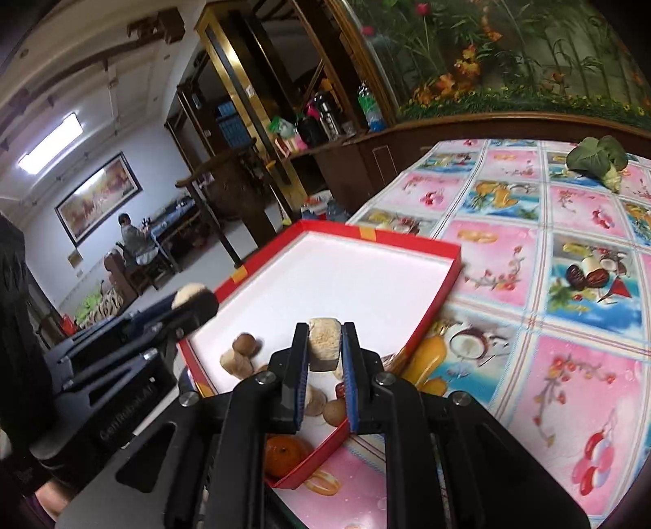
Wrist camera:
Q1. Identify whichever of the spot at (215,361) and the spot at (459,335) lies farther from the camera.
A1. That would be the spot at (215,361).

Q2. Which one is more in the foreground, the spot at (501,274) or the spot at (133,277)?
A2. the spot at (501,274)

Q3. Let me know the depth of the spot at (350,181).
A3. Close to 1.60 m.

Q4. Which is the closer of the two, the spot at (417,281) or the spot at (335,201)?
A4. That would be the spot at (417,281).

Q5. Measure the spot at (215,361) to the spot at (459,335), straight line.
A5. About 0.25 m apart.

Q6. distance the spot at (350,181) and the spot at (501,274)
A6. About 1.52 m apart.

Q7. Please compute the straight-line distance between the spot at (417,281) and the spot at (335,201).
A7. It's about 1.62 m.

